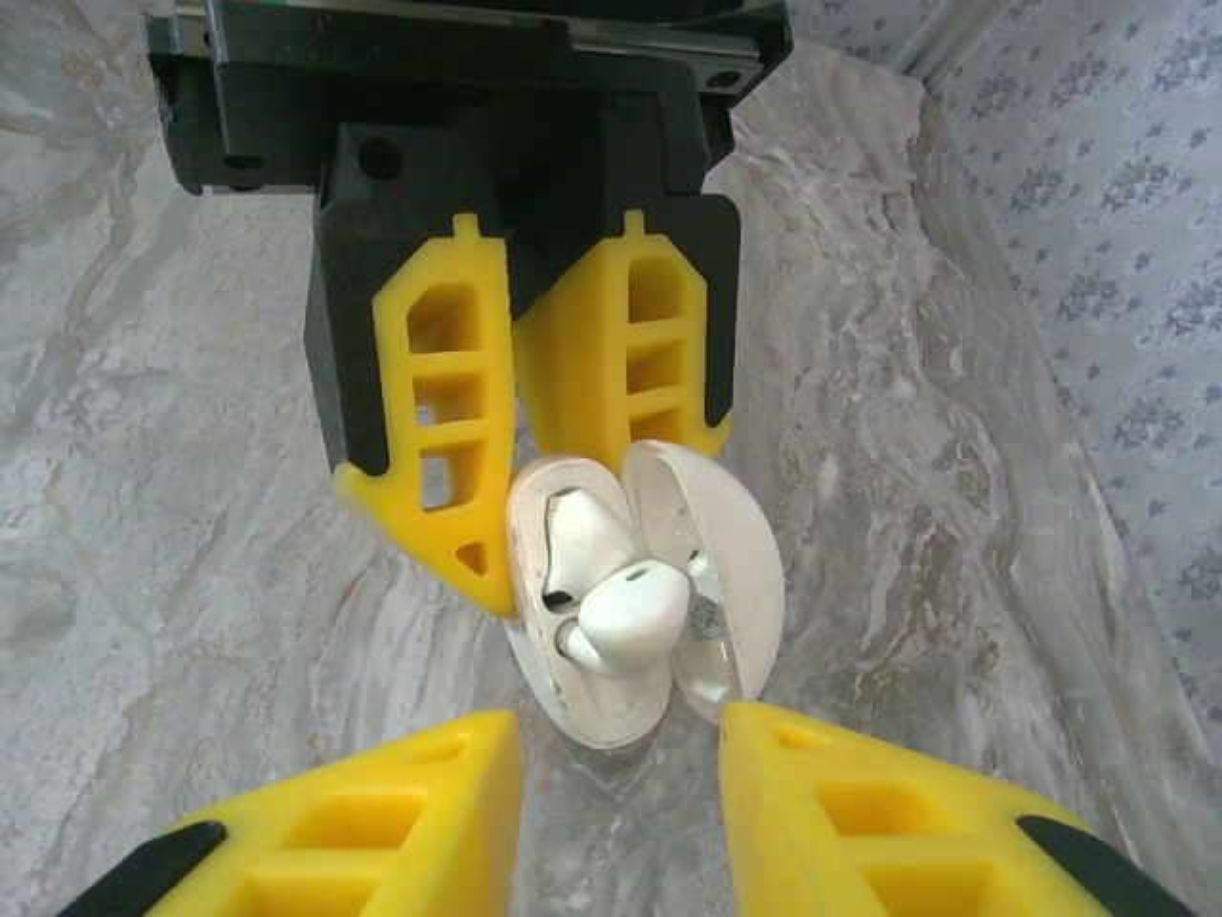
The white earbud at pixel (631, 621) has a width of 0.015 meters.
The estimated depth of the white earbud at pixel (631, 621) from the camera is 0.104 meters.
